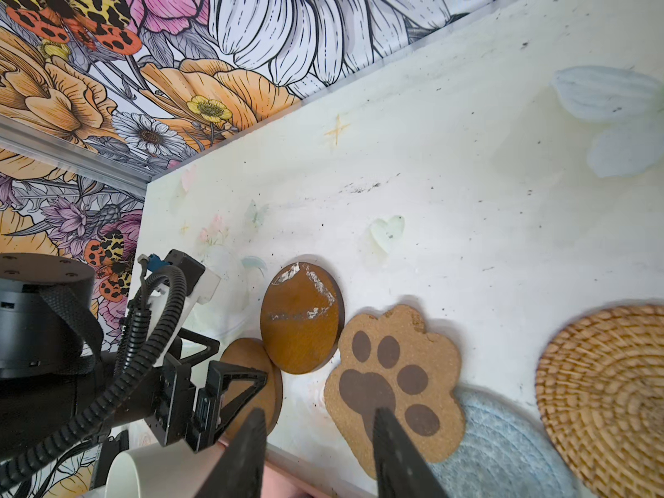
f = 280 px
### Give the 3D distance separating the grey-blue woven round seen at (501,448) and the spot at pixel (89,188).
786 mm

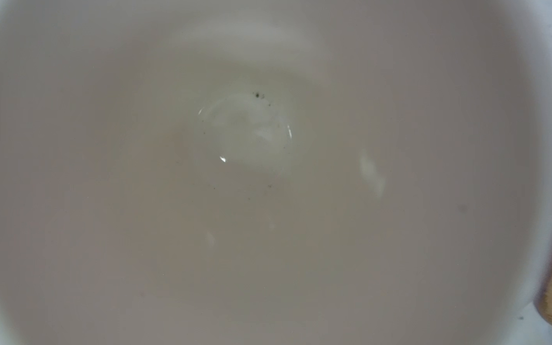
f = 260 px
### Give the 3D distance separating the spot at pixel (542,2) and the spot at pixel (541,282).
142 mm

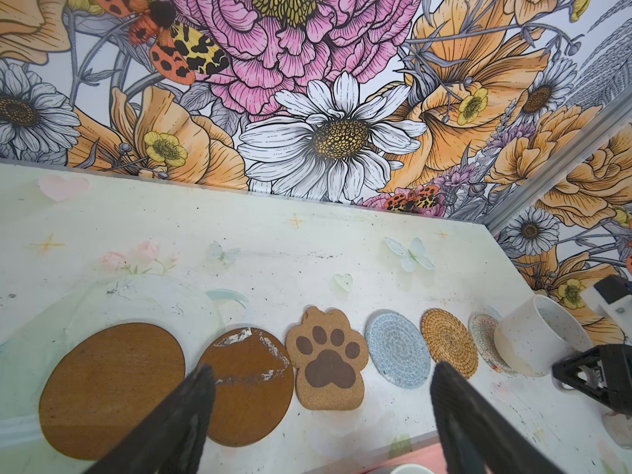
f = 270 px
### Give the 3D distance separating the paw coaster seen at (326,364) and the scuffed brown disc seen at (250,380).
97 mm

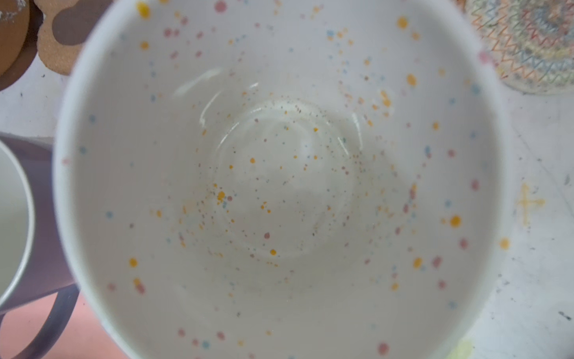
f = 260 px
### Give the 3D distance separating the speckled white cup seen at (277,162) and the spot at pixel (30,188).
114 mm

